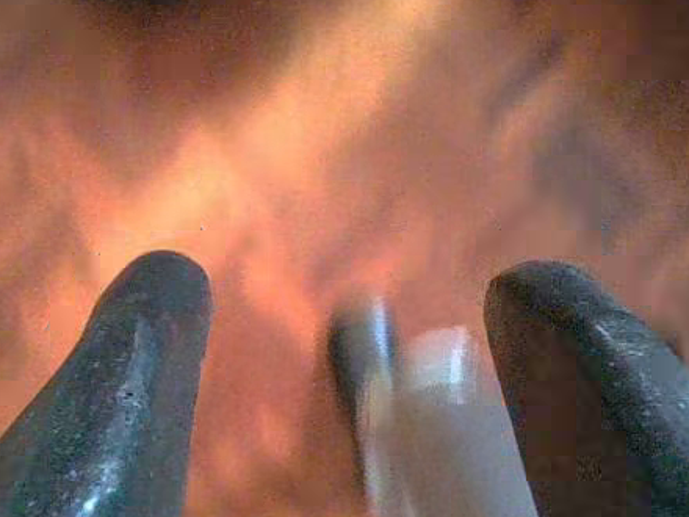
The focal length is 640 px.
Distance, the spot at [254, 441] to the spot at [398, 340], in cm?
~17.9 cm
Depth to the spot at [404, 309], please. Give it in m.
~0.655 m
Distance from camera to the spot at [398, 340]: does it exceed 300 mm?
yep
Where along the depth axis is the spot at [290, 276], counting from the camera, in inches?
~25.8 in
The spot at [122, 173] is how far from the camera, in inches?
~26.1 in
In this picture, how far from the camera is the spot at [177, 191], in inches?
~26.0 in
